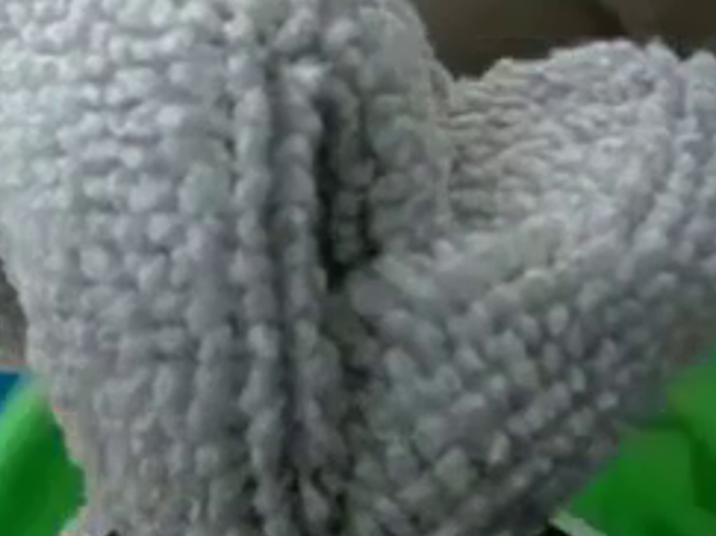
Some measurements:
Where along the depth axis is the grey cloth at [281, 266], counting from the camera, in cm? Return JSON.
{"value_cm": 6.4}

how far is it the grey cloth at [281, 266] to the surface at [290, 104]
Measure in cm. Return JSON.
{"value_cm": 1.1}

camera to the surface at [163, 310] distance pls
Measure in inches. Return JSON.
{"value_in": 2.5}

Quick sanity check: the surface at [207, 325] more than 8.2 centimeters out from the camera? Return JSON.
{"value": false}

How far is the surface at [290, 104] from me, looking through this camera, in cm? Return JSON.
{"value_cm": 6.3}

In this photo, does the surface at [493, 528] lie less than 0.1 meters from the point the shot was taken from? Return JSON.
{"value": true}

